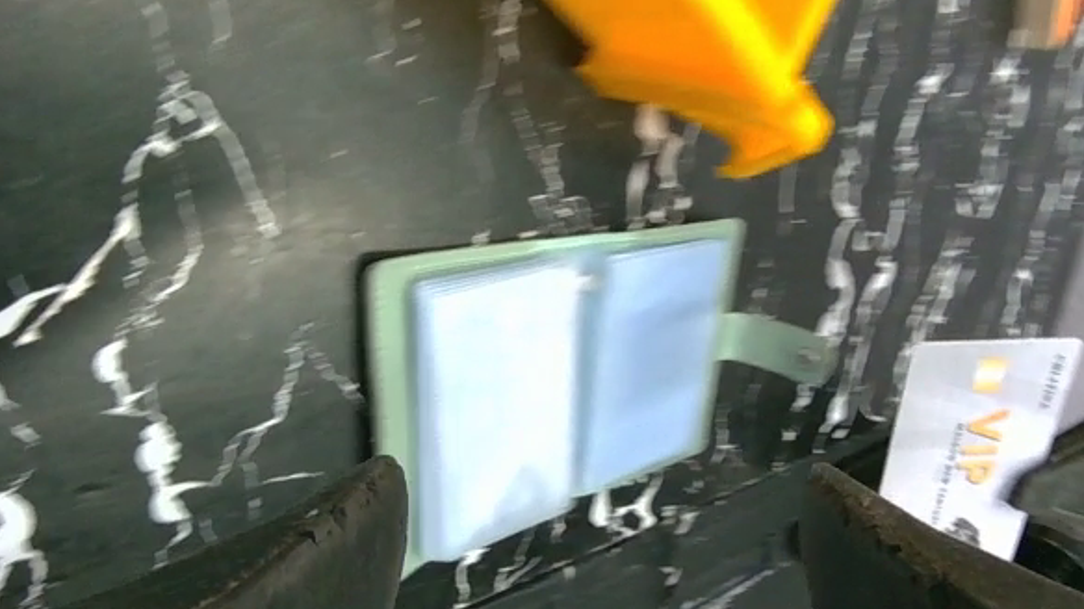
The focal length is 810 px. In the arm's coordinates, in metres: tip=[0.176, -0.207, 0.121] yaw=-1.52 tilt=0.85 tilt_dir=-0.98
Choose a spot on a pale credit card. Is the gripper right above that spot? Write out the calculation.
Pale credit card: pixel (984, 390)
Going straight down, the gripper lands at: (330, 311)
Offset right in the image ≈ 0.139 m
Offset up in the image ≈ -0.028 m
Image right, in the arm's axes = (cos(yaw), sin(yaw)) = (cos(-1.52), sin(-1.52)) = (0.051, -0.999)
Image up, in the arm's axes = (-sin(yaw), cos(yaw)) = (0.999, 0.051)
Move = offset right × image right + offset up × image up = 0.139 × (0.051, -0.999) + (-0.028) × (0.999, 0.051) = (-0.021, -0.140) m
Goal = tip + move = (0.176, -0.207) + (-0.021, -0.140) = (0.155, -0.347) m
Length of the move = √((-0.021)² + (-0.140)²) = 0.142 m
Lined up (within 0.02 m)? 0.142 ≥ 0.02, so no
